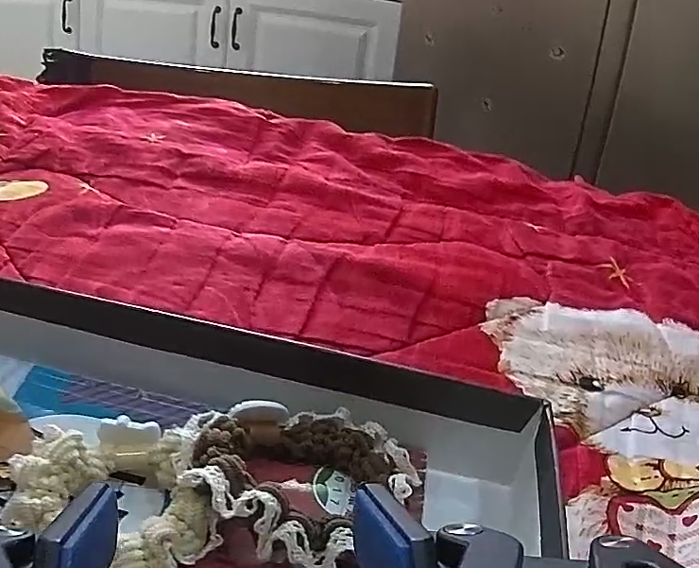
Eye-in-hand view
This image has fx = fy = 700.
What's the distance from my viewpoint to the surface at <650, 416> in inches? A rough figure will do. 12
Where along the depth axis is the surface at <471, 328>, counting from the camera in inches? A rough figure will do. 14
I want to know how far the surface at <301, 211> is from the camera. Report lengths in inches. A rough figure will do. 17
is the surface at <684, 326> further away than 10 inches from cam yep
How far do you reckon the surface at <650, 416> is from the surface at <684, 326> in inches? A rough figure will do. 4
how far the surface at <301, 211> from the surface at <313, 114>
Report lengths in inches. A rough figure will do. 13
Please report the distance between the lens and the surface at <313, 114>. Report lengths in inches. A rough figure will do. 29
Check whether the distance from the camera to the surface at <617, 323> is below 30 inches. yep
